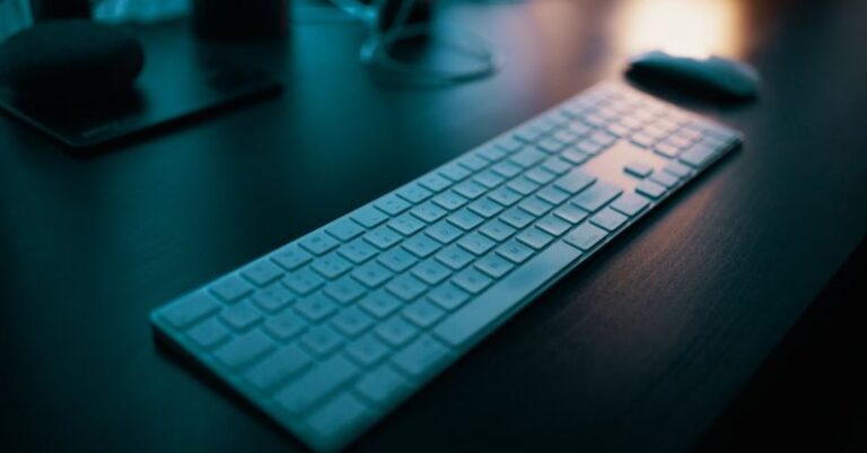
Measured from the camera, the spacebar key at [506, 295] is 55.1 centimeters away.
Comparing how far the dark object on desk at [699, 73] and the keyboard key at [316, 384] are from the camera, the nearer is the keyboard key.
